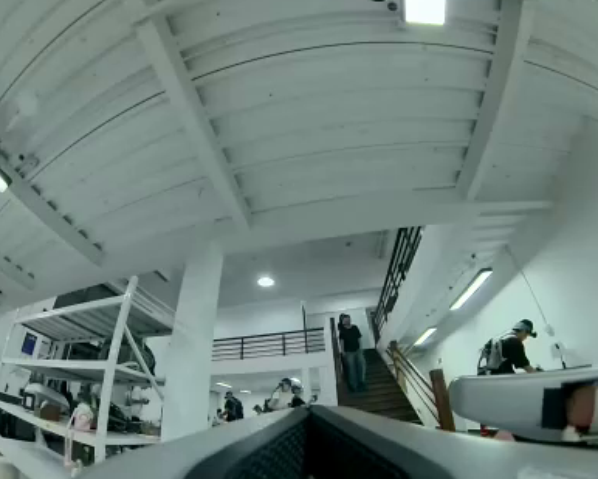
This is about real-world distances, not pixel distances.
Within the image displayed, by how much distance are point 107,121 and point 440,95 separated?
2433 mm

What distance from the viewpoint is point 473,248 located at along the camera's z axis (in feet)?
9.312

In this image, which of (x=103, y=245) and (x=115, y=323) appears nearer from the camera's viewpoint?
(x=115, y=323)

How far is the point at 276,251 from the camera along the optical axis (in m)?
7.023

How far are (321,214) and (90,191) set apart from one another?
2234 millimetres

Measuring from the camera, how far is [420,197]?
2.132m

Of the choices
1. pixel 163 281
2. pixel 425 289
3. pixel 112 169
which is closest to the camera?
pixel 112 169

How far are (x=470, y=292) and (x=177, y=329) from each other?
379.3cm

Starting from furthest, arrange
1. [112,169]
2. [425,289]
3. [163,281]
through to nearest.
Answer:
[163,281], [425,289], [112,169]

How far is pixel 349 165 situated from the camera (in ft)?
6.466

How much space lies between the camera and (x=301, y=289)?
7.691 metres

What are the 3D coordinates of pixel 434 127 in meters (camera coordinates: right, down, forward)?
(1.057, -0.930, 1.708)

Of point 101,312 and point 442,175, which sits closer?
point 101,312

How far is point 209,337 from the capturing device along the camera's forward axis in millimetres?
1692

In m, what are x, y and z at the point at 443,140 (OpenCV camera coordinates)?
(1.183, -0.872, 1.778)

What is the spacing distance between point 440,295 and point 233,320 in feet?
21.642

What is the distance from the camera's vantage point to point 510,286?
2812 mm

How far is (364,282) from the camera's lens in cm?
743.1

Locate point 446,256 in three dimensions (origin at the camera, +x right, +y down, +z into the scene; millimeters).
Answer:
(1866, 150, 2691)

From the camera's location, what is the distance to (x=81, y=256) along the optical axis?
7.184 feet

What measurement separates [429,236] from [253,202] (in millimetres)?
2158

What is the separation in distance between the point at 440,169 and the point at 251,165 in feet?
5.459

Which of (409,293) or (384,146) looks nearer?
(384,146)
